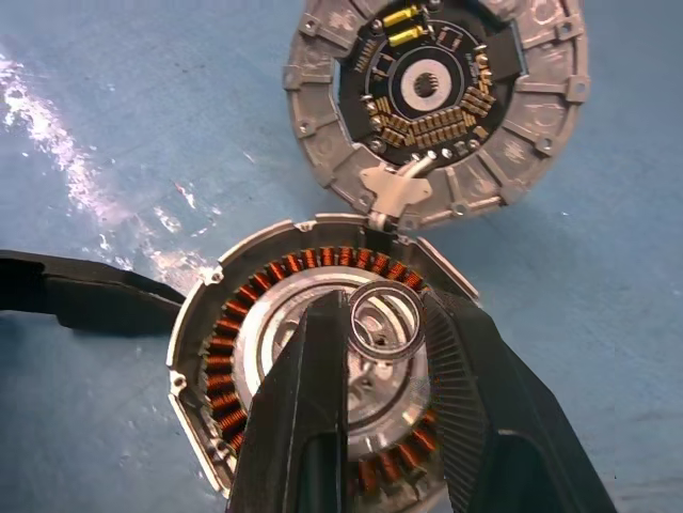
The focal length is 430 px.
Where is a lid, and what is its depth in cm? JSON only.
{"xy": [434, 107], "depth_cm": 14.1}
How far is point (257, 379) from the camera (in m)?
0.128
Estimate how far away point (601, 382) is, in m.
0.156
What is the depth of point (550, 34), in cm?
12.4
